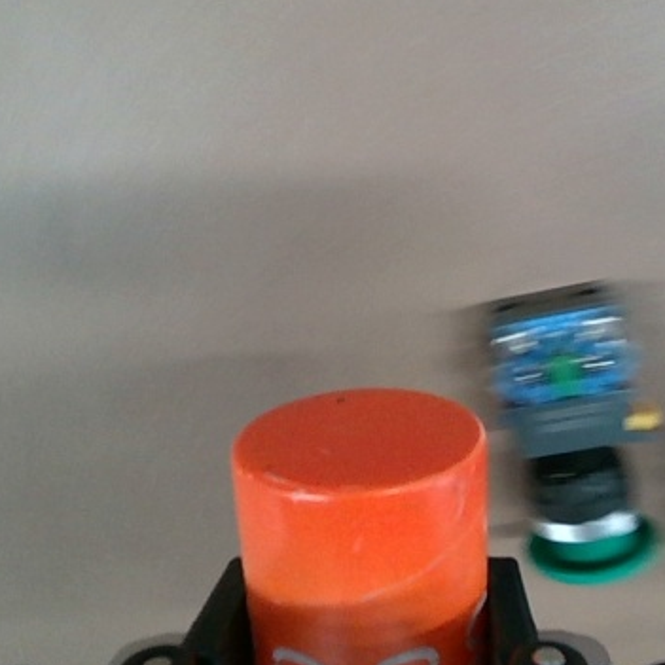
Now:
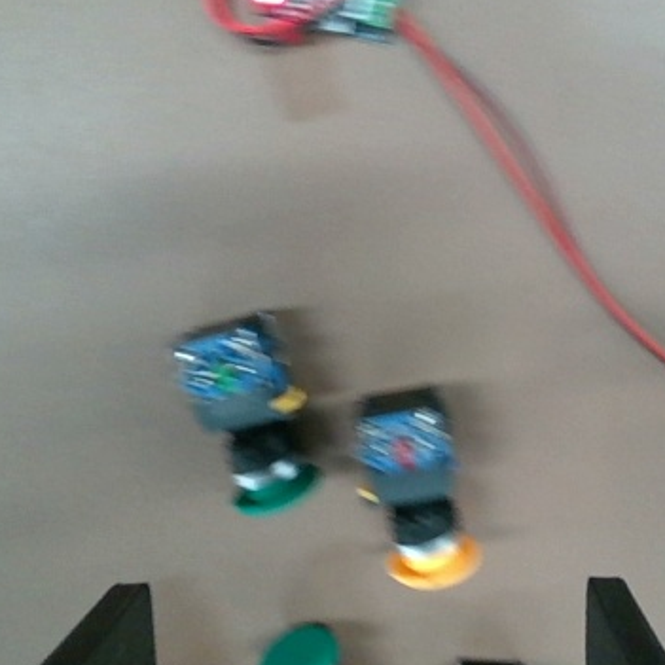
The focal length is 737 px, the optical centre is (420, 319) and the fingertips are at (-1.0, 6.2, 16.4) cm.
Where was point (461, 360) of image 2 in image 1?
out of view
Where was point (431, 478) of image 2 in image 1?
out of view
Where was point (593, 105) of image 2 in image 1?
out of view
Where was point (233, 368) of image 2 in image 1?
[577, 364]
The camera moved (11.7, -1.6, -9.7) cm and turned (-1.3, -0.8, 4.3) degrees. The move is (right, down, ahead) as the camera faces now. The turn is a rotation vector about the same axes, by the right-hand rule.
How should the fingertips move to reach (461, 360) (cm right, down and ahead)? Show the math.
In image 1: out of view, so can't triangulate
Estimated depth ≈ 30.9 cm
Right of the camera = (x − centre x) × depth / focal length = (461 − 420) × 30.9 / 737 = 1.7 cm
Down from the camera = (y − centre y) × depth / focal length = (360 − 319) × 30.9 / 737 = 1.7 cm
Offset = (right, down, depth) − fingertips = (1.7, 1.7, 30.9) − (-1.0, 6.2, 16.4) = (2.7, -4.5, 14.5) cm
Between the fingers? no
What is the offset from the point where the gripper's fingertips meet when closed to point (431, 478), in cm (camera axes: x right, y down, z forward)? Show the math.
In image 1: out of view, so can't triangulate
Estimated depth ≈ 29.4 cm
Right of the camera = (x − centre x) × depth / focal length = (431 − 420) × 29.4 / 737 = 0.4 cm
Down from the camera = (y − centre y) × depth / focal length = (478 − 319) × 29.4 / 737 = 6.3 cm
Offset = (right, down, depth) − fingertips = (0.4, 6.3, 29.4) − (-1.0, 6.2, 16.4) = (1.4, 0.1, 13.0) cm
Between the fingers? no
